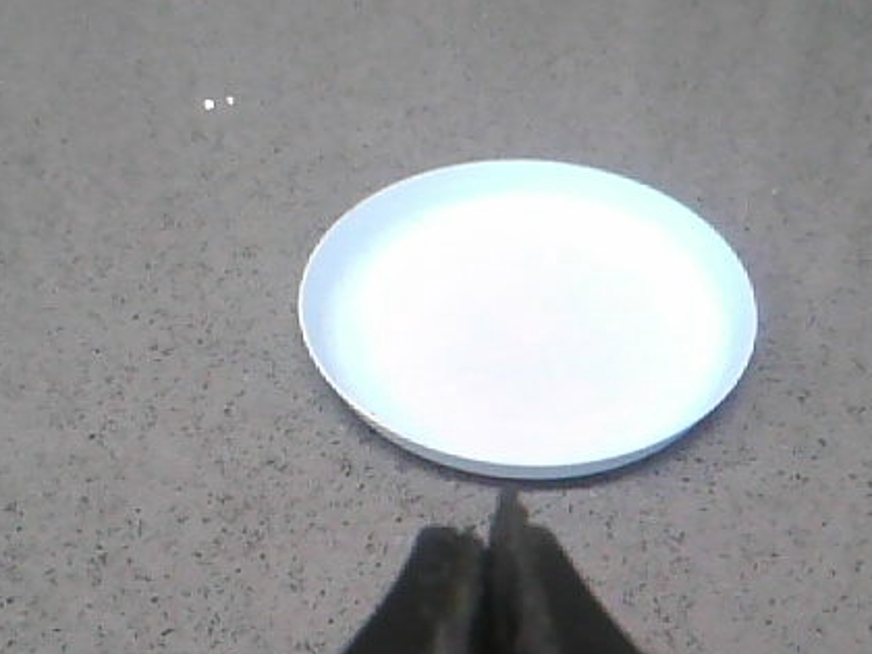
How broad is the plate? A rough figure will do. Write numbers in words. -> eighteen centimetres
